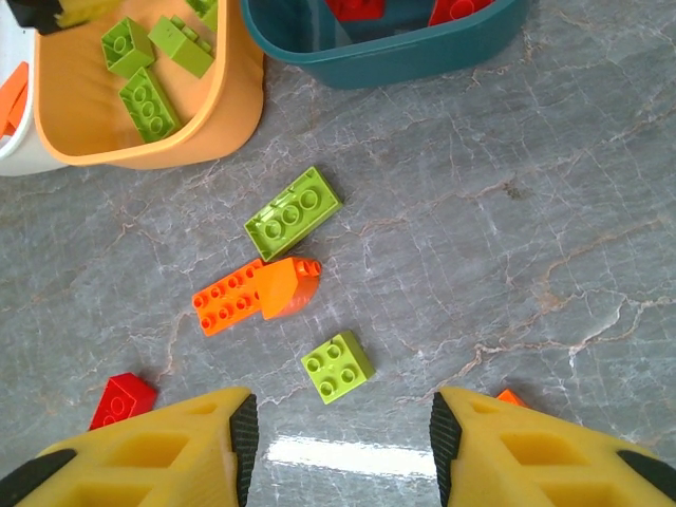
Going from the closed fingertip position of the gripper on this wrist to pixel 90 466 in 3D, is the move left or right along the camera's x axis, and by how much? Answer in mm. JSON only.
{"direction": "left", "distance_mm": 36}

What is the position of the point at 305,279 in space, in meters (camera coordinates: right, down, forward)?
(-0.022, 0.018, 0.255)

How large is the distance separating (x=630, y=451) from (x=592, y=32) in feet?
0.786

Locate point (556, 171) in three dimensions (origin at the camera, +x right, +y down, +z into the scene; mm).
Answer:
(118, -43, 227)

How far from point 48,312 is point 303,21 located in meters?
0.330

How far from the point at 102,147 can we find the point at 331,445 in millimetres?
277

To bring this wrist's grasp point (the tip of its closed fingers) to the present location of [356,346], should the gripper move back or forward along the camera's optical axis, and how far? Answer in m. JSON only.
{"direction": "forward", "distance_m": 0.161}

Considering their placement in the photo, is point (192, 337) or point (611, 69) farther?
point (192, 337)

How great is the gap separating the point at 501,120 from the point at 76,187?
352 mm

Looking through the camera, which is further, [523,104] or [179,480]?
[523,104]

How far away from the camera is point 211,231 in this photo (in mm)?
307

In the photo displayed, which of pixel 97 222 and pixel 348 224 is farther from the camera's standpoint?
pixel 97 222

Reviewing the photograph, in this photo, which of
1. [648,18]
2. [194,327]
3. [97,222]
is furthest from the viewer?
[97,222]

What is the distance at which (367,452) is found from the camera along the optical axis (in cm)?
25.5

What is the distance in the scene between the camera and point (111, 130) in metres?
0.330

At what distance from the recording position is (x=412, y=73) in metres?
0.240

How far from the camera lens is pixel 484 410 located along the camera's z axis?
0.078 metres

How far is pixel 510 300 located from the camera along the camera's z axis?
0.758ft

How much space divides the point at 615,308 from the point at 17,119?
461 millimetres

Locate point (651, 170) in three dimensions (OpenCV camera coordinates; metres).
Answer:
(0.159, -0.041, 0.211)

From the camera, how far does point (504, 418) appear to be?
73 millimetres

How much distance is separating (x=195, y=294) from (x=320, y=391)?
0.388ft

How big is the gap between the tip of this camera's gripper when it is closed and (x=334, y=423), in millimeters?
187

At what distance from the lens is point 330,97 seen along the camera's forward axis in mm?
279

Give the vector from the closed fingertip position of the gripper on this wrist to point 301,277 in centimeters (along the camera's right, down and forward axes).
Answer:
(-2.5, -1.9, 15.7)

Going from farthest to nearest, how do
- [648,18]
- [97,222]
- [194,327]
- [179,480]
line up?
[97,222]
[194,327]
[648,18]
[179,480]

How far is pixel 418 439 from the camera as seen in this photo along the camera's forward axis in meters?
0.244
